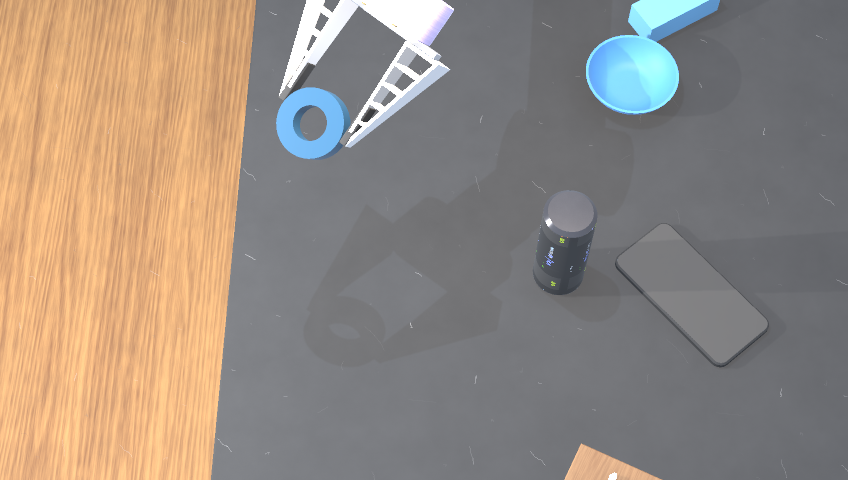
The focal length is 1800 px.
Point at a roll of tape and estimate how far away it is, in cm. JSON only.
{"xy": [293, 117], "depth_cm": 160.2}
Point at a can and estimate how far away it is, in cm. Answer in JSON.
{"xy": [564, 242], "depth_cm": 175.5}
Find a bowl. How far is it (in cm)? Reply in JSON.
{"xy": [632, 74], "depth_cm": 198.8}
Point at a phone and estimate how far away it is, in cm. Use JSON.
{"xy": [692, 294], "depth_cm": 185.6}
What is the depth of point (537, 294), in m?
1.860
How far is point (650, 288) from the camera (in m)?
1.858
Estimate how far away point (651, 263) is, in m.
1.872
